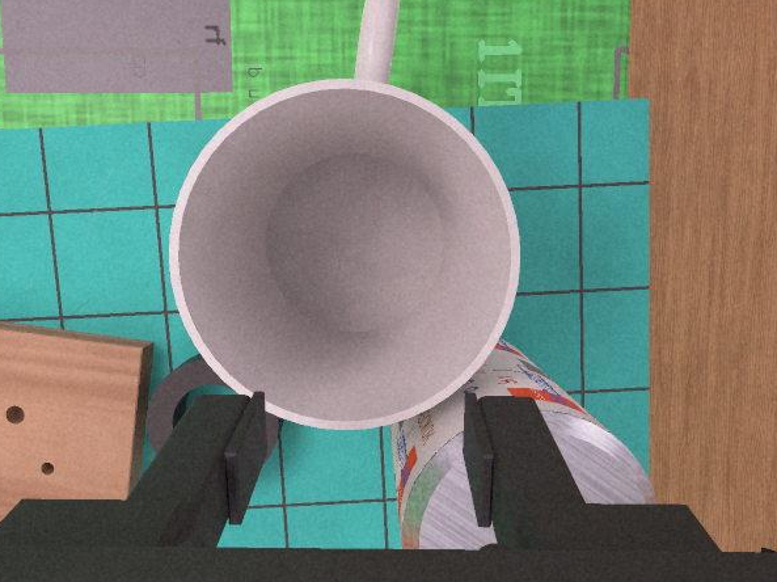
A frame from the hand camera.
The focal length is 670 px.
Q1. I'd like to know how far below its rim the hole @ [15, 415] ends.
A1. Roughly 8 millimeters

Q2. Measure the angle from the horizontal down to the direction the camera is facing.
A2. Roughly 83 degrees

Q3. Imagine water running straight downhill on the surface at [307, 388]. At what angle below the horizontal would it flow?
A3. Roughly 88 degrees

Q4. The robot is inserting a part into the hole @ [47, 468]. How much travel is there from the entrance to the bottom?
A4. Roughly 7 millimeters

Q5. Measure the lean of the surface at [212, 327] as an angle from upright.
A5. Roughly 2 degrees

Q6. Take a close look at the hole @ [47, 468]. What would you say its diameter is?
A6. Roughly 5 millimeters

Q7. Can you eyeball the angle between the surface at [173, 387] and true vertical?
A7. Roughly 90 degrees

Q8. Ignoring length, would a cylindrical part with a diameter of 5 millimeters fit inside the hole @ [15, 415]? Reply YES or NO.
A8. YES

